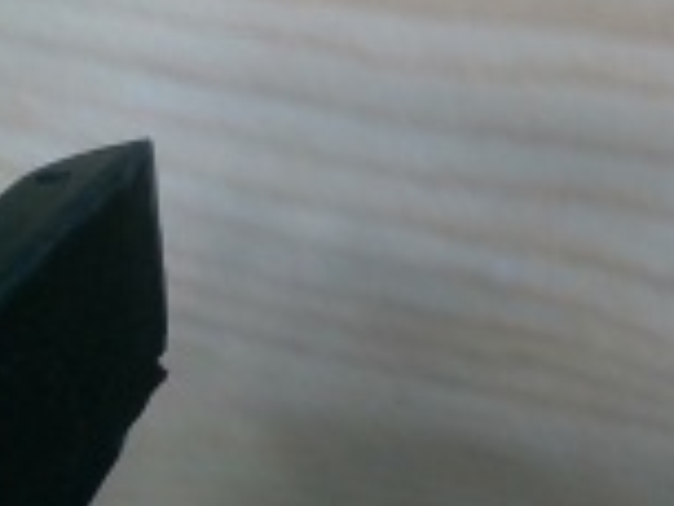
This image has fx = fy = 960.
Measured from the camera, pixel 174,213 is 133 millimetres away.
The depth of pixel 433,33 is 139 millimetres.
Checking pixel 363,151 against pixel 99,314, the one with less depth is pixel 99,314.
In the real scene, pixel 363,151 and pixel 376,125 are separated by 5 millimetres, point to point.
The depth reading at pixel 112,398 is 84 millimetres.
